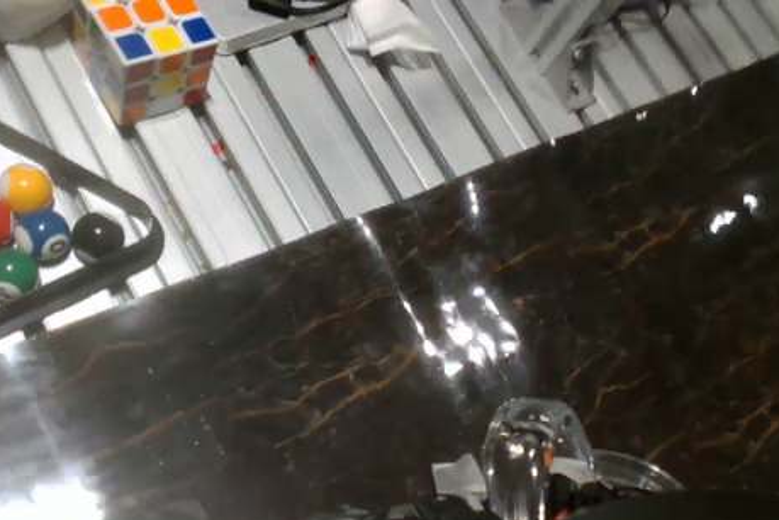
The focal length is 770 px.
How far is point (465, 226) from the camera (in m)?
0.505
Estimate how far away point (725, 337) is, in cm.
55.9
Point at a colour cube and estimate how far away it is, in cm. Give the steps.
Pixel: (143, 39)
Edge pixels: (82, 62), (211, 62)
Apparent size = 211 − 82 = 129 px
Actual size ≈ 7.3 cm
Depth = focal length × actual size / apparent size = 770 × 7.3 / 129 = 43.6 cm
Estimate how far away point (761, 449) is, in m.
0.528
